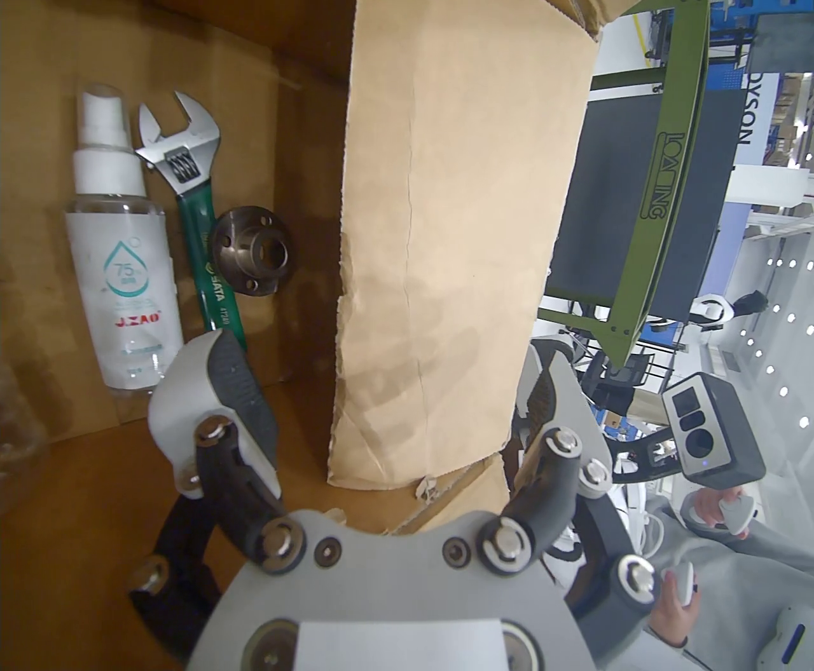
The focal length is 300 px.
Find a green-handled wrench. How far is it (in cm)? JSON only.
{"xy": [190, 210], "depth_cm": 16.5}
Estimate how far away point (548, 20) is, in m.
0.12
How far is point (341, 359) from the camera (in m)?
0.13
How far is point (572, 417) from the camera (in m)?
0.09
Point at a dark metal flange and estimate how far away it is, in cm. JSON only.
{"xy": [252, 250], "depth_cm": 18.2}
